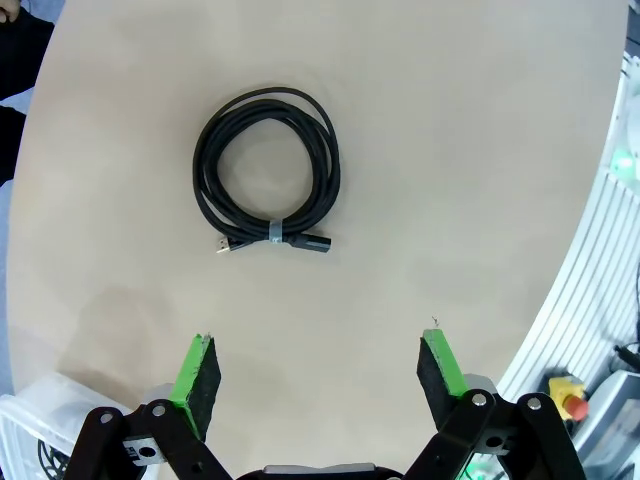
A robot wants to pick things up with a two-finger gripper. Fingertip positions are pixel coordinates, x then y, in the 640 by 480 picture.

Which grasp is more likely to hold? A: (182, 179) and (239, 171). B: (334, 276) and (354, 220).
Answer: A

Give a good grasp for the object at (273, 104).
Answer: [[245, 83], [260, 135]]

